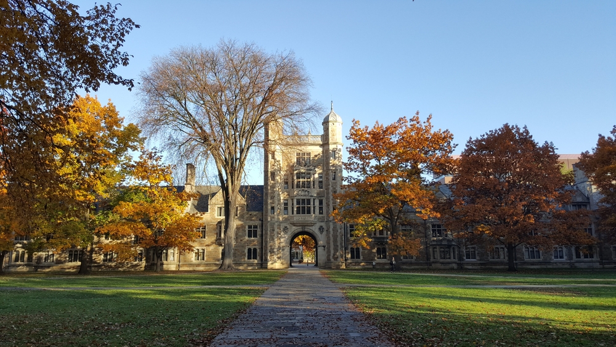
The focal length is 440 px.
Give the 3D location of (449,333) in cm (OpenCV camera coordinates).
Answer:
(270, 305, 838)

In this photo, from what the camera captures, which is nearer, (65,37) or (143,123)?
(65,37)

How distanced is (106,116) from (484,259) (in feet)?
122

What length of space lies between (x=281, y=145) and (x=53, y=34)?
24351 mm

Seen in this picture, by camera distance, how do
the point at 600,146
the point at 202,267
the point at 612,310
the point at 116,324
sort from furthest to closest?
the point at 202,267 > the point at 600,146 > the point at 612,310 > the point at 116,324

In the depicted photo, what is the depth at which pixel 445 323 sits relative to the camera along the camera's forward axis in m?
9.46

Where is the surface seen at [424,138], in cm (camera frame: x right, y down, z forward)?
(894, -270, 3391)

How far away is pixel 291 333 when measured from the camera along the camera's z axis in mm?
8586

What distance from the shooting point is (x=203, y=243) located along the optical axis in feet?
149

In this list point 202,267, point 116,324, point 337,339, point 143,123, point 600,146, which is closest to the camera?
point 337,339

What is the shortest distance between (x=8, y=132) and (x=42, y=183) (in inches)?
50.7

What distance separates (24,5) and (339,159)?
3814 centimetres

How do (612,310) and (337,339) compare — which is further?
(612,310)

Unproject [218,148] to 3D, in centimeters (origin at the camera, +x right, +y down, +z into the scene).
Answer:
(-627, -177, 3078)

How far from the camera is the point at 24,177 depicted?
870cm

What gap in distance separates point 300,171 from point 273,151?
1314cm

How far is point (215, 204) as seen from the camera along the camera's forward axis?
46.1 metres

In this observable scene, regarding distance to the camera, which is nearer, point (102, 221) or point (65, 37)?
point (65, 37)

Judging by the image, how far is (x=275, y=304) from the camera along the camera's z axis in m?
13.0

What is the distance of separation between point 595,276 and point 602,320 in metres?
23.4

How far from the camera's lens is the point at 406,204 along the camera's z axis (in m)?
45.4

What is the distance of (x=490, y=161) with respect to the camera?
3588 centimetres

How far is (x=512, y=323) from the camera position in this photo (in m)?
9.62
